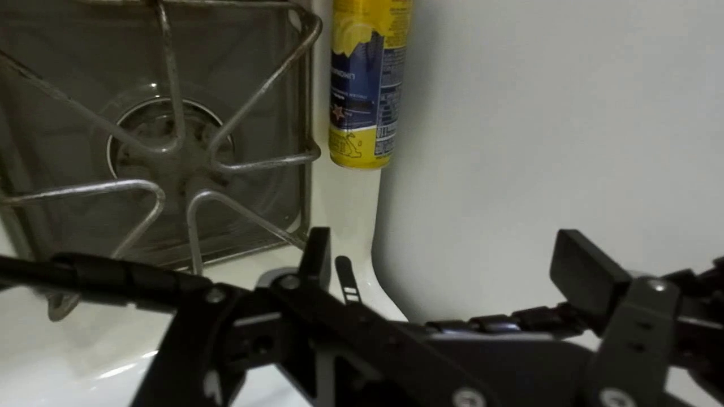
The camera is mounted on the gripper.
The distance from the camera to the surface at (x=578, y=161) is 0.274 m.
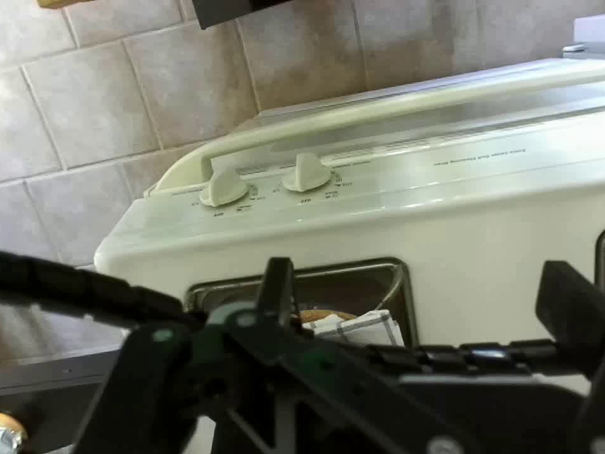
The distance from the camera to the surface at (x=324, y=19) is 0.858 m.
